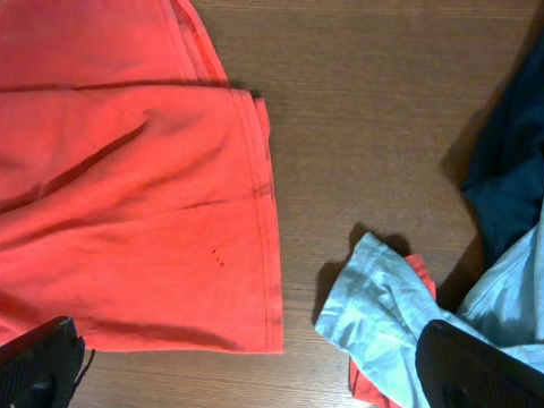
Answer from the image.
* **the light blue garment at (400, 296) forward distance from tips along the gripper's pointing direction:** 17.1cm.
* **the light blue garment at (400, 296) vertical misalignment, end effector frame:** 12.3cm down.
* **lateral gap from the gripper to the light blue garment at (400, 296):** 12.4cm right.
